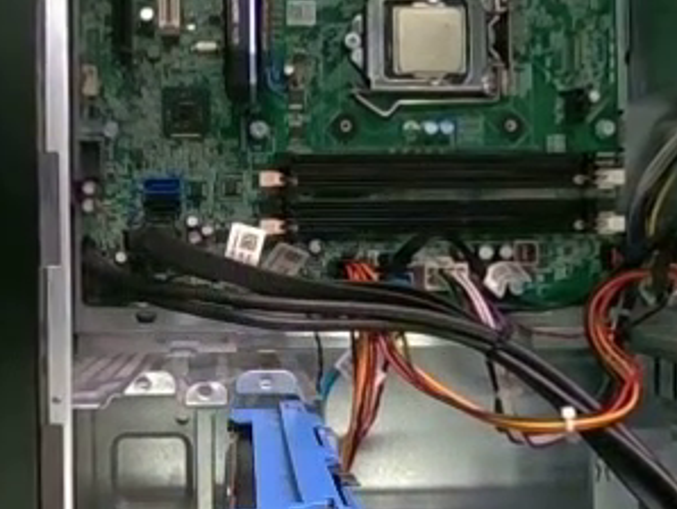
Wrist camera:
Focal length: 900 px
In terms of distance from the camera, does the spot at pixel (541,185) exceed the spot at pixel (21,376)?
Yes
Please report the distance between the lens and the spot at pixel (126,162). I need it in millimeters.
Approx. 391 millimetres
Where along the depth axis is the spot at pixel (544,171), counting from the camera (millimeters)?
Approx. 411 millimetres
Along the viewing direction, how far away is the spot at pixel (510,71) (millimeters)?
Approx. 413 millimetres
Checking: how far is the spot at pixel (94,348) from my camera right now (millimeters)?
Approx. 396 millimetres
